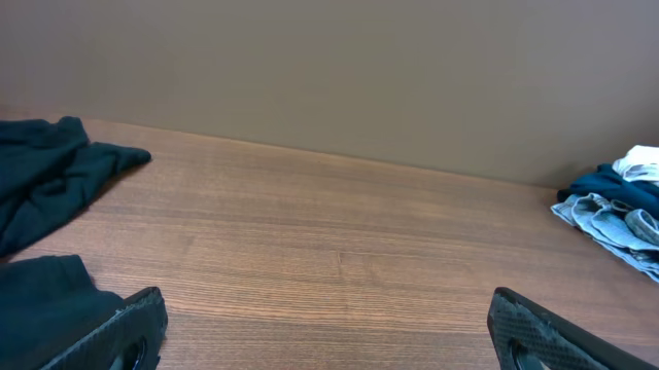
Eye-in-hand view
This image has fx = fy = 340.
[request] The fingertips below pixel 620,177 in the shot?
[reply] yes
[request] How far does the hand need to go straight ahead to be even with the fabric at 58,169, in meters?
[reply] 0.284
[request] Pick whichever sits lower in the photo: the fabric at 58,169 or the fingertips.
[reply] the fingertips
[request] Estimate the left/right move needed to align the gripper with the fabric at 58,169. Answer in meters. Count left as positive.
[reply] 0.318
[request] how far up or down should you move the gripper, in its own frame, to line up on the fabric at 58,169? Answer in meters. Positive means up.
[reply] -0.080
